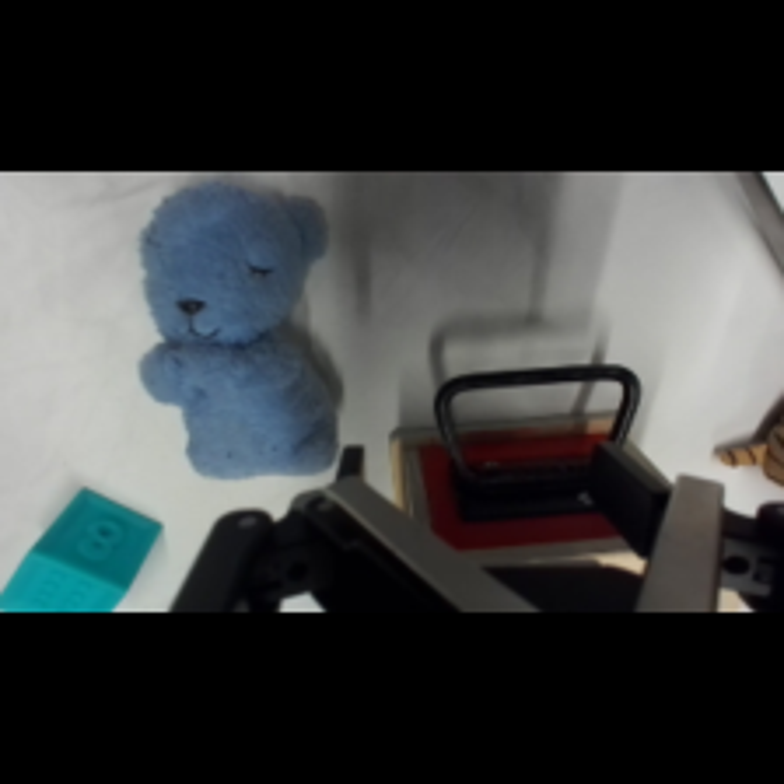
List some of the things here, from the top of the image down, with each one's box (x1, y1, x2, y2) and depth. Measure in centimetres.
1. blue teddy bear: [140, 182, 336, 480]; 17.5 cm
2. teal block: [0, 490, 161, 612]; 25.6 cm

